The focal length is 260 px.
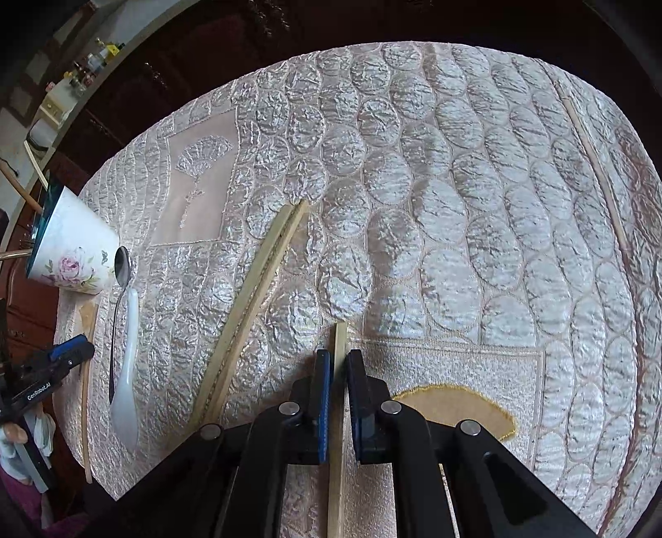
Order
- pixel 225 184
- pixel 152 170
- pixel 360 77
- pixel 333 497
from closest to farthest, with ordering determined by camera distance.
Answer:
1. pixel 333 497
2. pixel 360 77
3. pixel 225 184
4. pixel 152 170

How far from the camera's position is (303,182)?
0.164 m

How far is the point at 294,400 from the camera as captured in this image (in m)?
0.085

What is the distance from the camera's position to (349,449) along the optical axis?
0.109 metres

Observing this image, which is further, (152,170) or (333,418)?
(152,170)

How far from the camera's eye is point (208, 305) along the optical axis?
0.156m

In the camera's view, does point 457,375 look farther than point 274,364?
No

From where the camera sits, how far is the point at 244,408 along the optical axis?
0.128m

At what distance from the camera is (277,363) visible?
131 mm

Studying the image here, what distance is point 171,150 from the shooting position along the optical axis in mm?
205

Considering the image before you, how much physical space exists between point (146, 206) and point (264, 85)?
184 mm

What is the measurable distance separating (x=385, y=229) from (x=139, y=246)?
0.242 meters

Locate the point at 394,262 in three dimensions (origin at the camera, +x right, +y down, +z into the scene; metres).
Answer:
(0.032, -0.017, 0.131)

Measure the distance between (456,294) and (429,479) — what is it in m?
0.092

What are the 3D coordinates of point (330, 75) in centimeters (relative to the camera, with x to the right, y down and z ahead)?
(-0.2, -17.5, 14.9)

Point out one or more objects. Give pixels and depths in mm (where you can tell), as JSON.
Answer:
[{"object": "cup", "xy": [70, 253]}, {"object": "quilted cream cloth", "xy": [455, 207], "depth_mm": 130}]

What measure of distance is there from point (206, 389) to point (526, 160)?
25.8cm

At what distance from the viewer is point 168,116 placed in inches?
7.78
